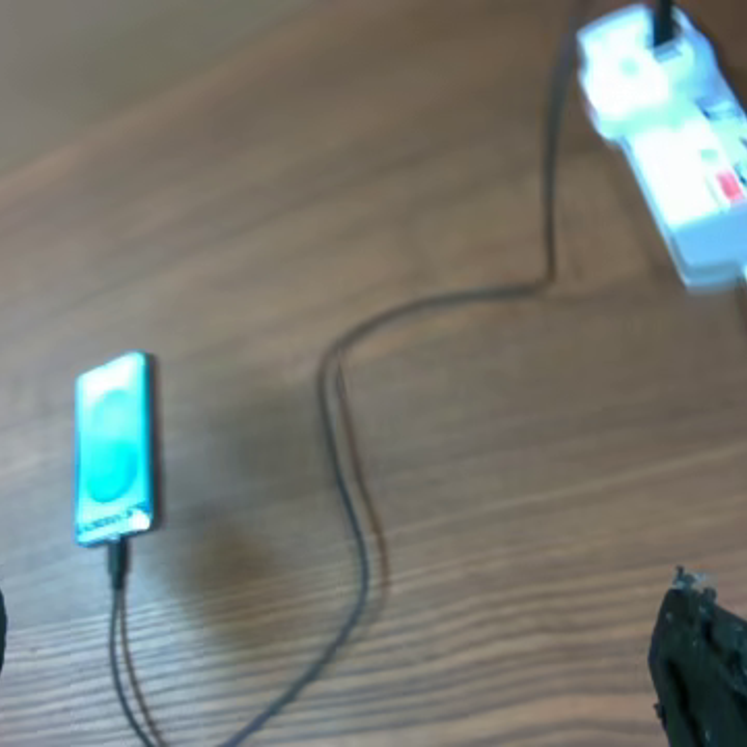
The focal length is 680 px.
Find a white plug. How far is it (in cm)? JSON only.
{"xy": [665, 111], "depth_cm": 39.6}
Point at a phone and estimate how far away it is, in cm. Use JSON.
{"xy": [117, 455], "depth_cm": 50.8}
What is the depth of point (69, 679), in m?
0.456
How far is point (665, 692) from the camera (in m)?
0.092
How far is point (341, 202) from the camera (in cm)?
52.9
